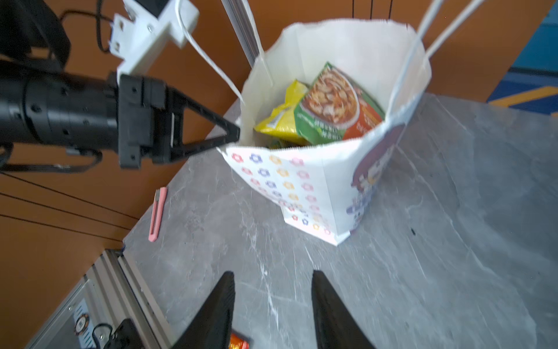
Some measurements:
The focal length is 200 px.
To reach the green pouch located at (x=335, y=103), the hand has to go right.
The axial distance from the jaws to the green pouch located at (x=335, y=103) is 7.4 in.
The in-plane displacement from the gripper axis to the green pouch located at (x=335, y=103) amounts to 3.2 in to the right and 1.9 in up.
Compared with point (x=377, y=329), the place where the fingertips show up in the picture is higher.
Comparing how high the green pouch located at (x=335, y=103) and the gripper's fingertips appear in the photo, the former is higher.
